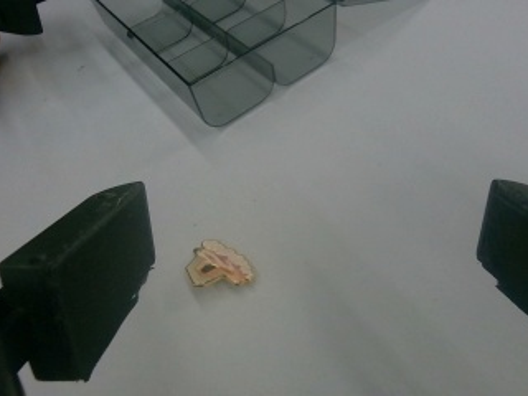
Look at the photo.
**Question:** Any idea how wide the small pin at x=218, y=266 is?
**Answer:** Approximately 3.2 cm.

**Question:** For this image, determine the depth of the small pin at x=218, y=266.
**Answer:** Approximately 18.8 cm.

